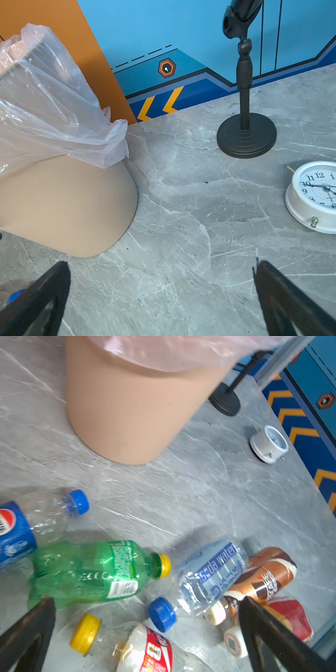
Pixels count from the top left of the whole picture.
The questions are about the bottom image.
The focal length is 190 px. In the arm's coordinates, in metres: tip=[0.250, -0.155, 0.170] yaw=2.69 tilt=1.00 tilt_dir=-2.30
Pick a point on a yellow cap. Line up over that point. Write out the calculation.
Yellow cap: at (85, 634)
Where the gripper would land: (93, 607)
Gap right in the picture ≈ -0.010 m
Gap up in the picture ≈ -0.021 m
Picture right, in the arm's axes = (cos(yaw), sin(yaw)) = (cos(2.69), sin(2.69)) = (-0.900, 0.436)
Picture up, in the arm's axes = (-sin(yaw), cos(yaw)) = (-0.436, -0.900)
Move = gap right × picture right + gap up × picture up = -0.010 × (-0.900, 0.436) + (-0.021) × (-0.436, -0.900) = (0.018, 0.015) m
Goal = tip + move = (0.250, -0.155) + (0.018, 0.015) = (0.268, -0.140) m
Distance to move = √(0.018² + 0.015²) = 0.023 m
Lined up to begin with (within 0.02 m)? 0.023 ≥ 0.02, so no
